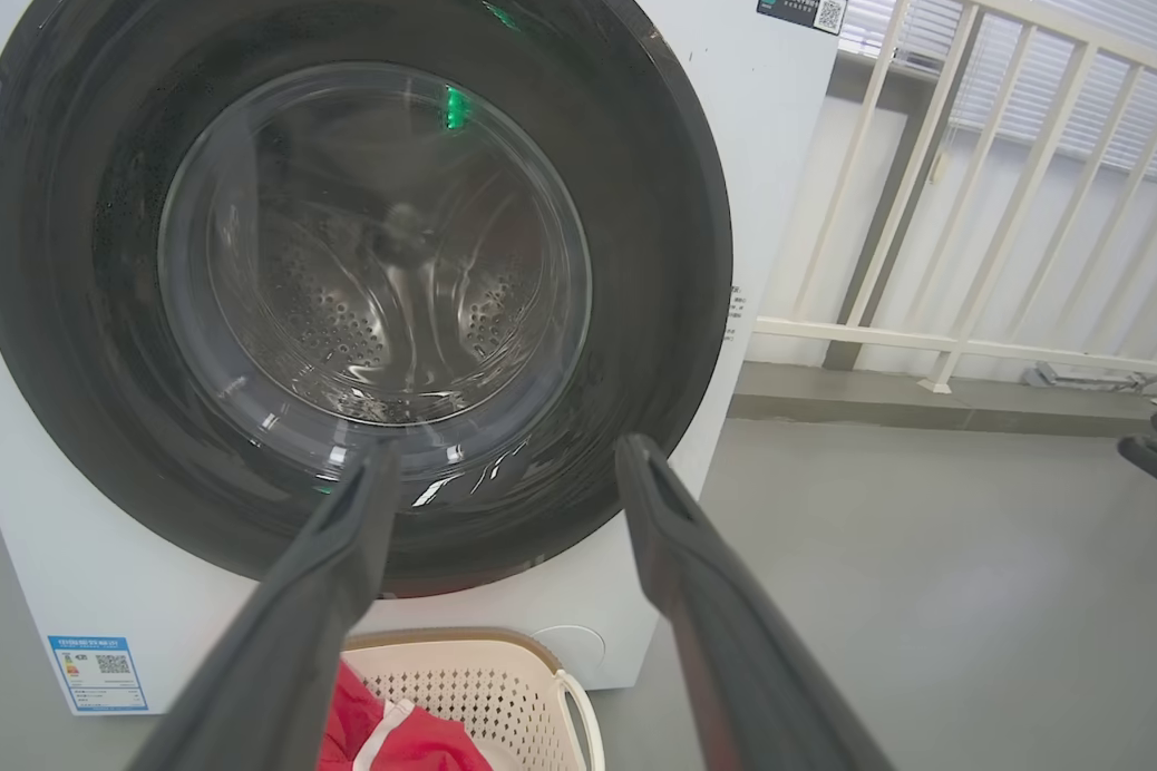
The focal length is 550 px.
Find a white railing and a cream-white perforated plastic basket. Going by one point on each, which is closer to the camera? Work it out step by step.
White railing: pixel (1128, 338), depth: about 161.7 cm
Cream-white perforated plastic basket: pixel (484, 677), depth: about 52.3 cm
Comparison: 52.3 < 161.7
Closer to the camera: cream-white perforated plastic basket
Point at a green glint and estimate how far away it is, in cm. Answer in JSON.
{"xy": [459, 106], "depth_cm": 34.0}
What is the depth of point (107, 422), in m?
0.35
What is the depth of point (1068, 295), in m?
1.53
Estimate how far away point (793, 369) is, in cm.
160.7
